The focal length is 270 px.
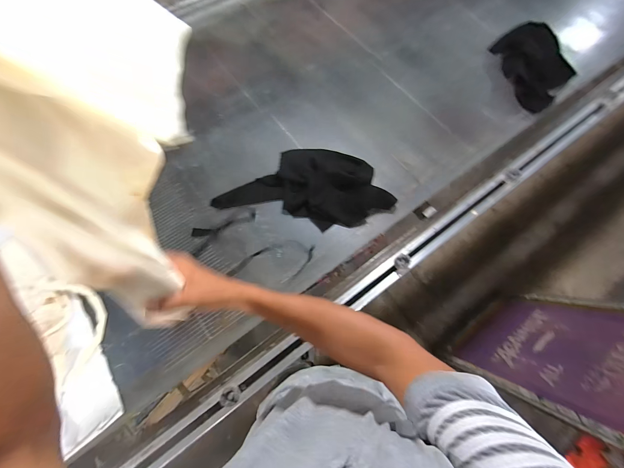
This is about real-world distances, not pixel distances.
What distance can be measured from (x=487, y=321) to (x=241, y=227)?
1.218 metres

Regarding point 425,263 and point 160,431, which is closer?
point 160,431

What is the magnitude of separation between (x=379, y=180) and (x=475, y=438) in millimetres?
713

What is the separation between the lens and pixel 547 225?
1.413 m

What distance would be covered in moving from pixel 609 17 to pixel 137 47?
1.886 meters

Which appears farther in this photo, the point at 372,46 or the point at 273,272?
the point at 372,46

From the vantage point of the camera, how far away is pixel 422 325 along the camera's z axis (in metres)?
1.428

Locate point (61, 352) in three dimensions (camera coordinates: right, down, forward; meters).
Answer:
(-0.579, 0.274, 0.628)

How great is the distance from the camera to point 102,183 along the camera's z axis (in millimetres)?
319

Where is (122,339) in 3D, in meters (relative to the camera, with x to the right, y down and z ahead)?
(-0.446, 0.248, 0.640)

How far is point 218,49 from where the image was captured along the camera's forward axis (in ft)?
3.181

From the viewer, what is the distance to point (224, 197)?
761 millimetres

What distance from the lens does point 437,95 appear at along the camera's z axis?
0.922 m

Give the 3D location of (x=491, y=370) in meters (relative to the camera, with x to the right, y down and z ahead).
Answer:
(0.708, 0.535, 1.073)

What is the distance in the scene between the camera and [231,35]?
1012 mm

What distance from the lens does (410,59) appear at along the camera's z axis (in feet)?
3.125

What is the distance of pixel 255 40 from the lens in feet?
3.303

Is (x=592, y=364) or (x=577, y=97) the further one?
(x=577, y=97)

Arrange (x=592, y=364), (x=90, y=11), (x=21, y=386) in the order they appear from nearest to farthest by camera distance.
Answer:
(x=90, y=11) → (x=21, y=386) → (x=592, y=364)

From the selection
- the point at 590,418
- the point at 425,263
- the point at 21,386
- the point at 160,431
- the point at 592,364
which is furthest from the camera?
the point at 425,263

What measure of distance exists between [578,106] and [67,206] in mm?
1341

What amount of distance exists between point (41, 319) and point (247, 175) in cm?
62.8

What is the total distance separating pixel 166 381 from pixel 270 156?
67.0cm
